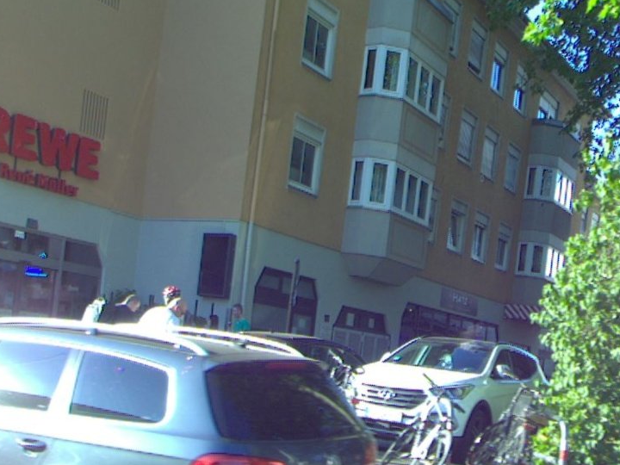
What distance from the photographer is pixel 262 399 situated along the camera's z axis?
4.24 metres

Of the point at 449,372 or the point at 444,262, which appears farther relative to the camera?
the point at 444,262

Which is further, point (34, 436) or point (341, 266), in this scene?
point (341, 266)

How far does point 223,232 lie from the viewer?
1882 centimetres

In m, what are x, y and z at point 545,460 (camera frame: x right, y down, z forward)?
(2.33, 2.16, 8.22)

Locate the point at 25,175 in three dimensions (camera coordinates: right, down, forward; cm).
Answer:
(-576, -108, 1746)

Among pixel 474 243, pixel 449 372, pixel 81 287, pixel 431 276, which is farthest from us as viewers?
pixel 474 243

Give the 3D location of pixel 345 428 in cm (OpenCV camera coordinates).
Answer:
(20, 104, 462)

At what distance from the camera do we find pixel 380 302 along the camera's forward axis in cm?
2381

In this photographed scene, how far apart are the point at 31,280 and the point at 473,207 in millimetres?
14471

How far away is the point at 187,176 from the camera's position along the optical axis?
19708mm

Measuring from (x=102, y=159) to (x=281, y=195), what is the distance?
13.3 ft

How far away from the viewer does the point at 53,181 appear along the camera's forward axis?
18.0 m

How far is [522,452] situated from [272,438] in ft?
13.3

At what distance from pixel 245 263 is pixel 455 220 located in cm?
1155

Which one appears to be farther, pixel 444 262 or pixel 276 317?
pixel 444 262

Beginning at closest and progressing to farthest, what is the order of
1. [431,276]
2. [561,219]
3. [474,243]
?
1. [431,276]
2. [474,243]
3. [561,219]

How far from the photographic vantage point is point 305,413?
4.56m

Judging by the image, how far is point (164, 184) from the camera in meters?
20.0

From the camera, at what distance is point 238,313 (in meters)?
17.1

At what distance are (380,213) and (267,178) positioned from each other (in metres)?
3.82

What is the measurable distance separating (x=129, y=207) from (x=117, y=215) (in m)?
0.42

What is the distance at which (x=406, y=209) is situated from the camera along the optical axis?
23808 millimetres
